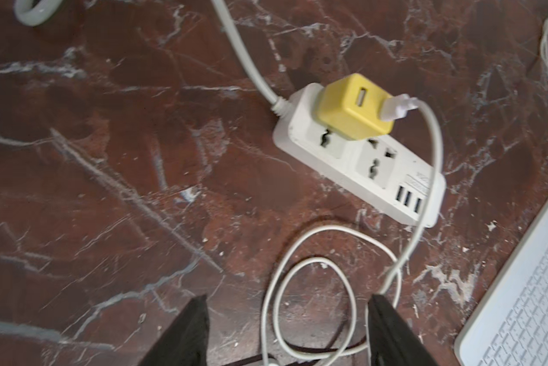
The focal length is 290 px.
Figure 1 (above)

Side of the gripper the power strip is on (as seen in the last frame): right
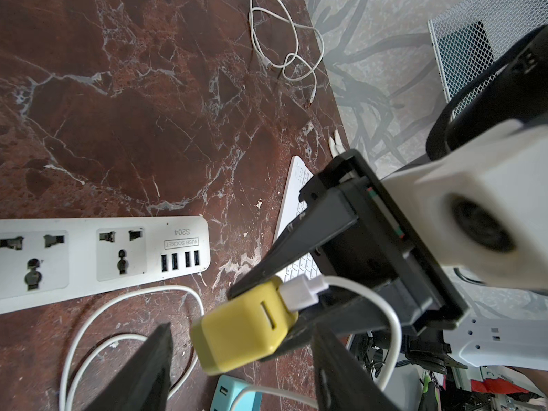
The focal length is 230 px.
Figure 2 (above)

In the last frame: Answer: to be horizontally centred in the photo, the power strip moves right.
